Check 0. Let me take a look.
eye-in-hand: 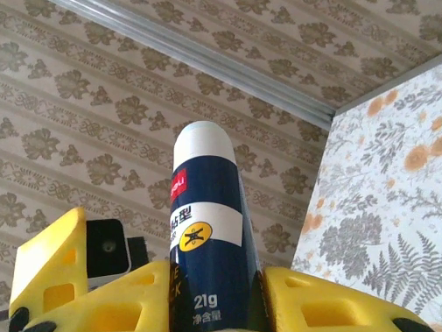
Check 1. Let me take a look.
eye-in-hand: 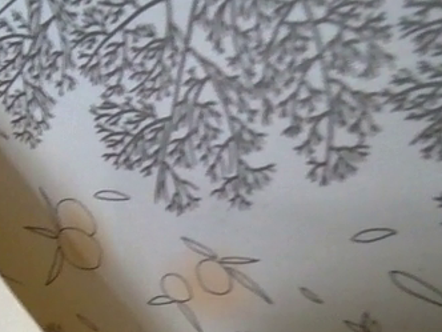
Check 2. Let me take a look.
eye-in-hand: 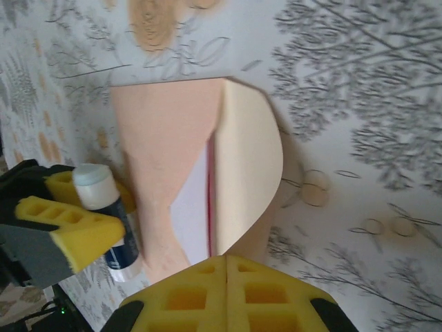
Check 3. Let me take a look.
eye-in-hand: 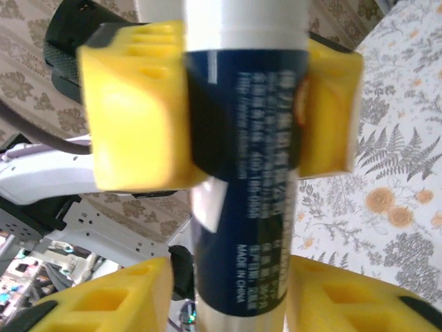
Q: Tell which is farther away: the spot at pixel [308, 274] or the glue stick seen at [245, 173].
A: the spot at pixel [308, 274]
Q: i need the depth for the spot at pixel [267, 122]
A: 4.8 centimetres
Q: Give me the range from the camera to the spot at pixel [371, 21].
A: 70.9 centimetres
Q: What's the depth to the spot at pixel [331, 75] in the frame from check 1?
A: 6.5 centimetres
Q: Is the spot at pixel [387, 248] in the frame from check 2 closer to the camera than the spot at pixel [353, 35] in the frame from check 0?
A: yes
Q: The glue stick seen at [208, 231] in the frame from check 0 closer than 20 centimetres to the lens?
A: yes
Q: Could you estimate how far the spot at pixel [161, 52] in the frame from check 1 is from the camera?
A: 7.7 centimetres
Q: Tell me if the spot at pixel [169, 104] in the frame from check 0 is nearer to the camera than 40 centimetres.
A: no
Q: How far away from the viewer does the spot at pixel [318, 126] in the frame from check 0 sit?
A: 85.8 centimetres
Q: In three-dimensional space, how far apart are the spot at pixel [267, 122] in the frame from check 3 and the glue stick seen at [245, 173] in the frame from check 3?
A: 1.0 centimetres
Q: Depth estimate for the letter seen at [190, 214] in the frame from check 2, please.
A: 15.5 centimetres
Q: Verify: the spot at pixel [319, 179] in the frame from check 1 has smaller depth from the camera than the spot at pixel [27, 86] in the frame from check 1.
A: yes
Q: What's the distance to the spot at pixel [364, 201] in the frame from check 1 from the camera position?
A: 6.8 centimetres
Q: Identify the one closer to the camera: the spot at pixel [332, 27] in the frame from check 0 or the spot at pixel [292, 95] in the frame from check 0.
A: the spot at pixel [332, 27] in the frame from check 0
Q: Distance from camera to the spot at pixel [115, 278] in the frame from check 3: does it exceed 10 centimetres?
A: no
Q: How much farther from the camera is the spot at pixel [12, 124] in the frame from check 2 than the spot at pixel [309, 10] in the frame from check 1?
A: 38.1 centimetres
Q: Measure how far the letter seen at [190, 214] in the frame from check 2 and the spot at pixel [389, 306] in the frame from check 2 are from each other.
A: 10.1 centimetres
